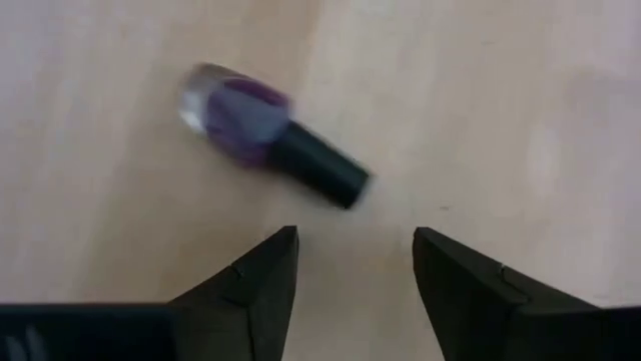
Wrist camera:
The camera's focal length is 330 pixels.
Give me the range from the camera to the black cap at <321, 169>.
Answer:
9.8 centimetres
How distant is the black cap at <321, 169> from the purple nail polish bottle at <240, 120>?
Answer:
2.7 centimetres
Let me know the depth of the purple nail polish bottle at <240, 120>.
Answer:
9.3 centimetres
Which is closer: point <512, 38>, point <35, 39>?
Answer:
point <35, 39>
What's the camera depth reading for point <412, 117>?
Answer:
12.0 centimetres
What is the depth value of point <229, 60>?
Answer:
11.0 centimetres
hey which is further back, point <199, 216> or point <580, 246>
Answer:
point <580, 246>
